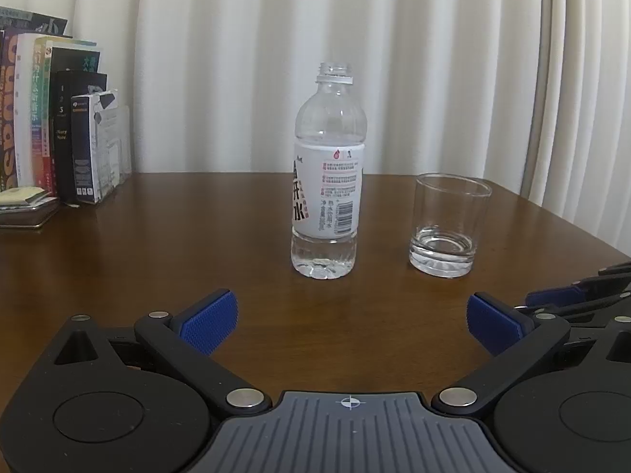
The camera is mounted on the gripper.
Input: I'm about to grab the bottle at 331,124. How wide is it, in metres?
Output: 0.055m.
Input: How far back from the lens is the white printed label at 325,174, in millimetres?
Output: 276mm.
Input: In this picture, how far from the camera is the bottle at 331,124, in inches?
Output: 10.7in.
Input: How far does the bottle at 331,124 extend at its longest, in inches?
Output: 7.1in.
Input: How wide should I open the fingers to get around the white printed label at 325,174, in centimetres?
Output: 5.6cm.
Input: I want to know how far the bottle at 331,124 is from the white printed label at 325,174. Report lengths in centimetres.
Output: 3.9cm.
